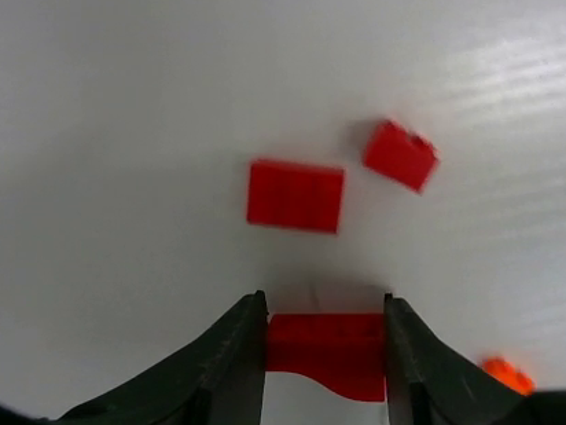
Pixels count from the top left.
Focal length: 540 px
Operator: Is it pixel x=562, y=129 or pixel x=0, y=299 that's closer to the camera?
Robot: pixel x=562, y=129
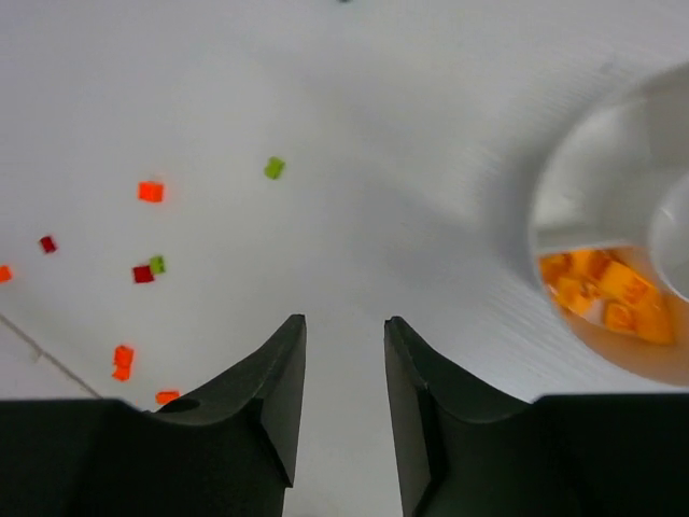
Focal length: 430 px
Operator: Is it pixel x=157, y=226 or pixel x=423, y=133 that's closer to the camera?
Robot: pixel x=423, y=133
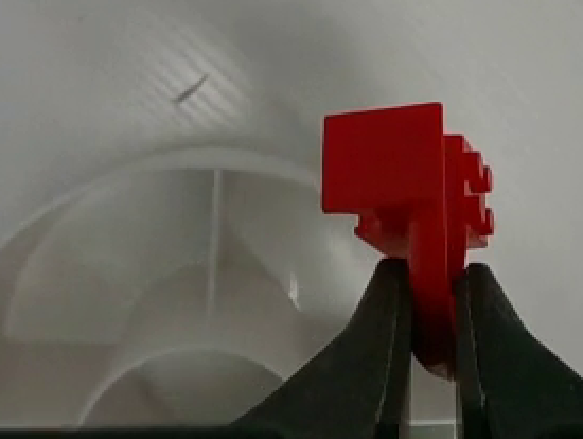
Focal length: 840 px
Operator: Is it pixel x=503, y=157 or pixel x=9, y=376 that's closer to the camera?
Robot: pixel x=9, y=376
